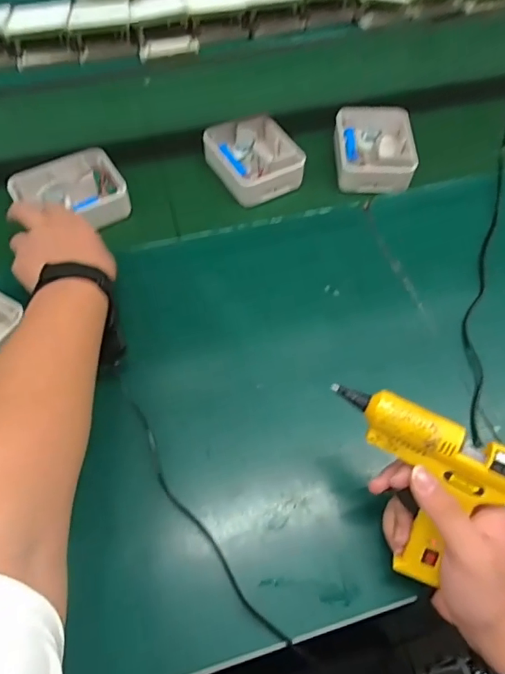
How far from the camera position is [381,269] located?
570mm

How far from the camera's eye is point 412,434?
0.343 metres

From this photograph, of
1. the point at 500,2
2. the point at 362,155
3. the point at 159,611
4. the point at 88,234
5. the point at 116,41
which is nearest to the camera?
the point at 159,611

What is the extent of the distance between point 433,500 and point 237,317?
0.275 metres

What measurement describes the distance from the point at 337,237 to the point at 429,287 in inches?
5.06

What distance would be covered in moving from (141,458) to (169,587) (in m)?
0.111

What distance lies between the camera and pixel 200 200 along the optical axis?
2.141 feet

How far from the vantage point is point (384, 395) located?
0.352 meters

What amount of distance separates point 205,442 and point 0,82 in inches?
28.22

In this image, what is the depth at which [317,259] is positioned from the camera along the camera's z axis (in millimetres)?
574

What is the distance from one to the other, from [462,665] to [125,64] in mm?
913

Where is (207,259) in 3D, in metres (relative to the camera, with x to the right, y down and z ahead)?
(-0.054, -0.093, 0.558)

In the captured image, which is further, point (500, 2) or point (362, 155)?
point (500, 2)

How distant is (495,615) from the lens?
0.320 metres

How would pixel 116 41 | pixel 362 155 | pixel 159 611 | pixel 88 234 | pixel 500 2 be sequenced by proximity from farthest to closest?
pixel 500 2 → pixel 116 41 → pixel 362 155 → pixel 88 234 → pixel 159 611

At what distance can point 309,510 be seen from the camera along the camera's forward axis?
1.388ft

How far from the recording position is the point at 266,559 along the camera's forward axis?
0.403 meters

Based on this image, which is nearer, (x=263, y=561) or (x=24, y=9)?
(x=263, y=561)

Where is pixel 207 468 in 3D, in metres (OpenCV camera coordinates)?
(-0.043, 0.124, 0.442)

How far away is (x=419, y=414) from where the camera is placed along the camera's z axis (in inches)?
13.50

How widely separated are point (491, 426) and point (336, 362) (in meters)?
0.165

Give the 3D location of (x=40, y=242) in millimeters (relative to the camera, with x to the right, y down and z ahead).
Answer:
(-217, -97, 480)

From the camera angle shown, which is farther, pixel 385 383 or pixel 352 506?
pixel 385 383
